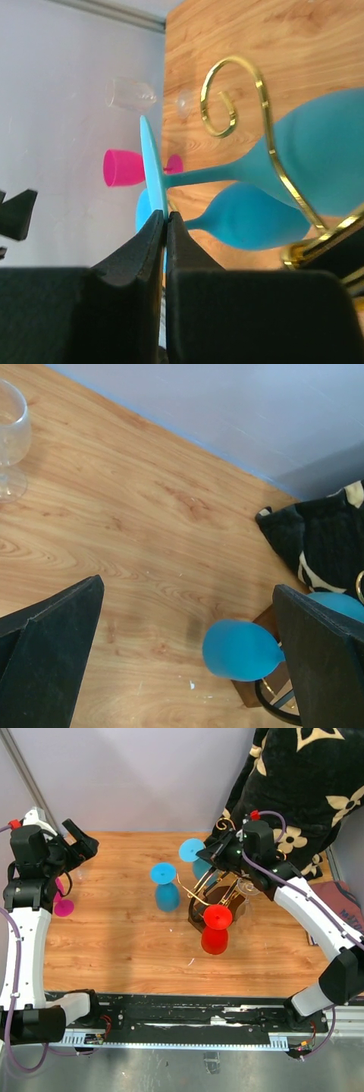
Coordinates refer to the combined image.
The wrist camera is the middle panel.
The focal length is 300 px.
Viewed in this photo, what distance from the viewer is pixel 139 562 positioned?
517 mm

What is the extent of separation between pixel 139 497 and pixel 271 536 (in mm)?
308

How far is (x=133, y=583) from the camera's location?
1.645 ft

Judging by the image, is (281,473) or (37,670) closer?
(37,670)

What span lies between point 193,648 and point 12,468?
41.6 cm

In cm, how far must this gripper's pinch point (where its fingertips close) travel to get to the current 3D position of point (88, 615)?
4.8

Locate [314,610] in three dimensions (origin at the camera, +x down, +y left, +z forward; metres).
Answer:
(0.022, -0.046, 0.102)

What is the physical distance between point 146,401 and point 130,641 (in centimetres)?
44.4

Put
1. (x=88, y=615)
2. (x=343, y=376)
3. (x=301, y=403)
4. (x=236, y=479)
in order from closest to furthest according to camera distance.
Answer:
(x=88, y=615) < (x=343, y=376) < (x=301, y=403) < (x=236, y=479)

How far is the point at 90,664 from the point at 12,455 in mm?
300

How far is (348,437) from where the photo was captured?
58.0 cm

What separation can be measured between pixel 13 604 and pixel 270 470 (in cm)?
59.4

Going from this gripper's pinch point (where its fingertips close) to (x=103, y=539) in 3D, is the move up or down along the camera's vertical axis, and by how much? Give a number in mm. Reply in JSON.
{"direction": "up", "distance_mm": 31}

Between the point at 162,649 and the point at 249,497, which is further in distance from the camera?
the point at 249,497

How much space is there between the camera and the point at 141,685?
1.519 ft

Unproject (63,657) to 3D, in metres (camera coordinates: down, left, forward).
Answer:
(0.040, 0.042, 0.105)

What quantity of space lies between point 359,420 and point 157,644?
545mm

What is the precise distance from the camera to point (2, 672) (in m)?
0.071

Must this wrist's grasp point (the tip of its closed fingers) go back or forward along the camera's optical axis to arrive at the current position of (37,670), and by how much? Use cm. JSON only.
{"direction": "back", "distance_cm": 6.1}

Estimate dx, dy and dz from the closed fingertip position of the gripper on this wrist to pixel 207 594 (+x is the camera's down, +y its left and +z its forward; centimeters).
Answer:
(7.2, -4.8, 41.7)

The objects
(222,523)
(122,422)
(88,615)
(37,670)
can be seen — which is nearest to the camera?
(37,670)

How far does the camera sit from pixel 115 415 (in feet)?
1.878

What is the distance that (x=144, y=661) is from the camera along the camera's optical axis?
47.5 cm

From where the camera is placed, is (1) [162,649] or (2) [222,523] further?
(2) [222,523]

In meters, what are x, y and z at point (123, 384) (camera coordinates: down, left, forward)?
(-0.297, 0.108, 0.546)

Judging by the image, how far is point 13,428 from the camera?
30.1 cm

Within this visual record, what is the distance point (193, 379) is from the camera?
515 millimetres
